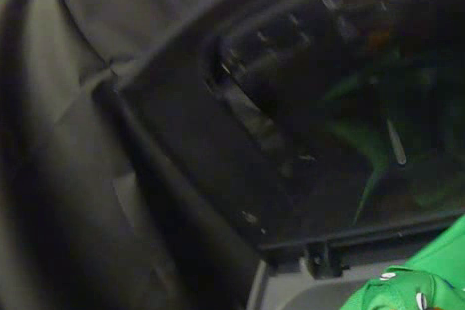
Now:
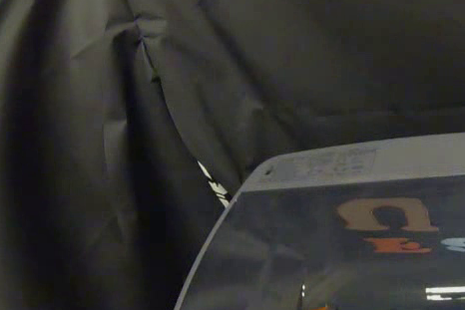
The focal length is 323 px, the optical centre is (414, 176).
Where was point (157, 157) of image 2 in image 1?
[176, 202]
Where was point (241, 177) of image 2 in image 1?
[273, 202]
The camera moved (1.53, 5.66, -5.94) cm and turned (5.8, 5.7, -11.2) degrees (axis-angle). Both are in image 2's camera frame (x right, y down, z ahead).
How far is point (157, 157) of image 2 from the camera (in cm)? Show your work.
Same point in image 1: (176, 202)
Lens distortion: too large to triangulate
Depth ≈ 53.7 cm
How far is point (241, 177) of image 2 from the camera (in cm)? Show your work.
Same point in image 1: (273, 202)
Lens distortion: too large to triangulate
Depth ≈ 74.0 cm
